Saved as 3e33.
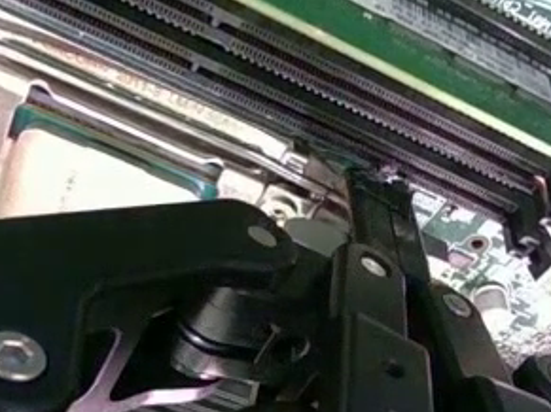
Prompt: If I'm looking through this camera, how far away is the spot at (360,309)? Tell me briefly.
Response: About 106 mm from the camera.

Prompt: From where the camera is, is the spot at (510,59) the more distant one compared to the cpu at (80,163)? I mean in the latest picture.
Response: No

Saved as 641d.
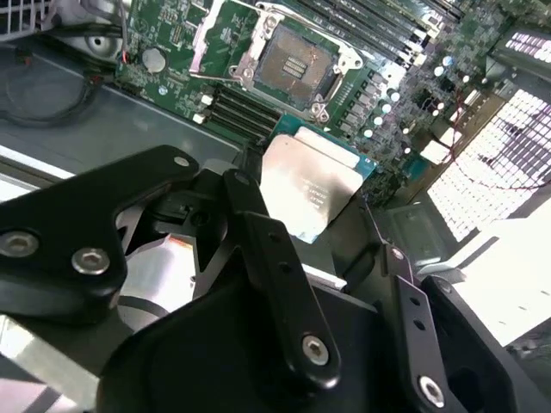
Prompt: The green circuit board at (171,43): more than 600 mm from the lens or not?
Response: No

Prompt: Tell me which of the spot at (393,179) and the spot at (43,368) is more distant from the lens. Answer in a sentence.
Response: The spot at (393,179) is further away.

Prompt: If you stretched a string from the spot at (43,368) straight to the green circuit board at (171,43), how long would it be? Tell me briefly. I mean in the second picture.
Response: About 292 mm apart.

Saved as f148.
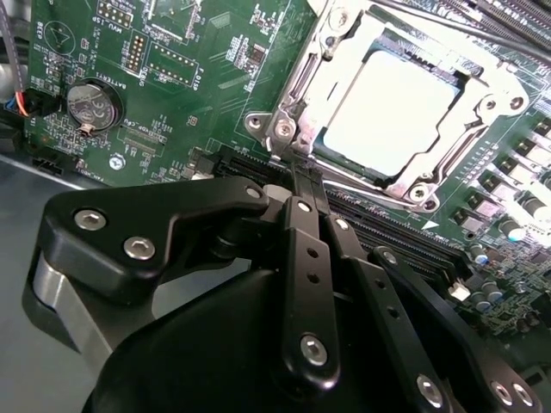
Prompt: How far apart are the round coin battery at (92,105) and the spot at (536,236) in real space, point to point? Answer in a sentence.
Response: It comes to 224 mm.

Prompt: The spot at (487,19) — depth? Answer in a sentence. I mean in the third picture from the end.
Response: The depth is 127 mm.

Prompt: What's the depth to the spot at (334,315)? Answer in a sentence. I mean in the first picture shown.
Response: It's about 104 mm away.

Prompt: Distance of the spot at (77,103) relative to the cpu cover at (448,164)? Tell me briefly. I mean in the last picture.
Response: Looks like 164 mm.

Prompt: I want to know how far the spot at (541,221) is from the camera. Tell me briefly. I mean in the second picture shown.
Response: Roughly 214 mm from the viewpoint.

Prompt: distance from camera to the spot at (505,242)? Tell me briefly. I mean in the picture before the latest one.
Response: Looks like 239 mm.

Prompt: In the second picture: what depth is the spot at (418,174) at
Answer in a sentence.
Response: It's roughly 346 mm from the lens.

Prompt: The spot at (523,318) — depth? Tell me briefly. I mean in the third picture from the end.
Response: Roughly 182 mm.

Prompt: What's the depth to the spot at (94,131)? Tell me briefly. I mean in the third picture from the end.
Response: Estimated at 152 mm.

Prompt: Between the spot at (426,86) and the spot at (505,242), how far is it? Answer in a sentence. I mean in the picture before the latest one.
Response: I get 152 mm.

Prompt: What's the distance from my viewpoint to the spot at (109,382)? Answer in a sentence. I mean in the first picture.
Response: I'd estimate 104 mm.

